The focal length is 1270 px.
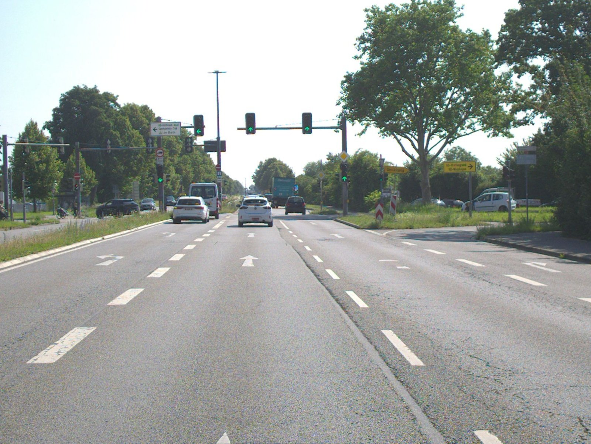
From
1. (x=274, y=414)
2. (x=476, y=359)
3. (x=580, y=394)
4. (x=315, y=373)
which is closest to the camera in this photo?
(x=274, y=414)

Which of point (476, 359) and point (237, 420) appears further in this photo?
point (476, 359)

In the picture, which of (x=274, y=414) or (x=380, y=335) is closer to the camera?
(x=274, y=414)

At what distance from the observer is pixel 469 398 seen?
9.73 m

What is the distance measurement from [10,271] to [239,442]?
17.3 metres

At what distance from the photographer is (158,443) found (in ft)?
25.8

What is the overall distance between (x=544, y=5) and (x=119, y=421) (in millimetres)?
49872

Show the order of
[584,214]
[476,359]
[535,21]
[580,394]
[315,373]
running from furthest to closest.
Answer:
[535,21] → [584,214] → [476,359] → [315,373] → [580,394]

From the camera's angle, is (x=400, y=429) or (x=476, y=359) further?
(x=476, y=359)

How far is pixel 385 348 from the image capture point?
12.8 meters

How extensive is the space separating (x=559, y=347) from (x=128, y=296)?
7.50 metres

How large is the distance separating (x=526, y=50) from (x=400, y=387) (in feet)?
162

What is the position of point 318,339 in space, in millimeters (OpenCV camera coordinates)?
(248, 1248, 13515)

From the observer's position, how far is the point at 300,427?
838cm

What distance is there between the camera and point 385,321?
50.8ft

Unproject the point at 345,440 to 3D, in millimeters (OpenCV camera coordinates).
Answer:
(318, 1385, 8098)

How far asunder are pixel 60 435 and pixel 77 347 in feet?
15.0

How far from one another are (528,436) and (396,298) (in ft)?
35.4

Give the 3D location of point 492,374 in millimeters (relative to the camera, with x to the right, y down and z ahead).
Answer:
(1719, 1318, 11052)

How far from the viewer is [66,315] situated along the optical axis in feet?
52.2

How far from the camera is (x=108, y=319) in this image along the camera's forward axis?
15406mm

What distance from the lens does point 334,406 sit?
366 inches

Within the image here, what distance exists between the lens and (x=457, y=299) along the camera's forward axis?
19.0 meters
